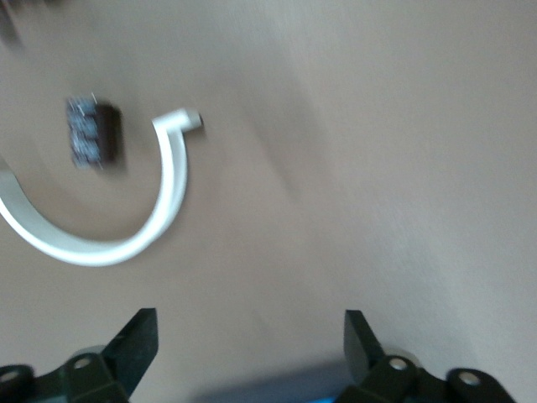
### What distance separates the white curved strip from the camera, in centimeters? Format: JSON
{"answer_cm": 25.2}

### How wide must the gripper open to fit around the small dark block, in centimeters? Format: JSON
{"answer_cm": 3.6}

